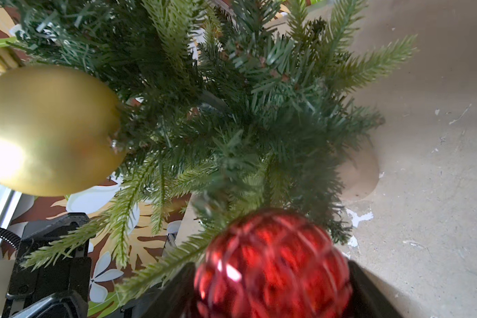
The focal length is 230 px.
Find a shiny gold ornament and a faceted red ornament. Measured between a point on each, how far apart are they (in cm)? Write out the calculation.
Shiny gold ornament: at (43, 118), depth ~ 9.4 cm
Faceted red ornament: at (273, 288), depth ~ 6.6 cm
Gap across the image ~ 10.5 cm
Depth gap = 9.4 - 6.6 = 2.8 cm
Total distance = sqrt(gap across the image**2 + depth gap**2) = sqrt(10.5**2 + 2.8**2) = 10.9 cm
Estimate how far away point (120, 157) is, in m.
0.116
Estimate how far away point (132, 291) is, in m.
0.117
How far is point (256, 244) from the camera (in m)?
0.071
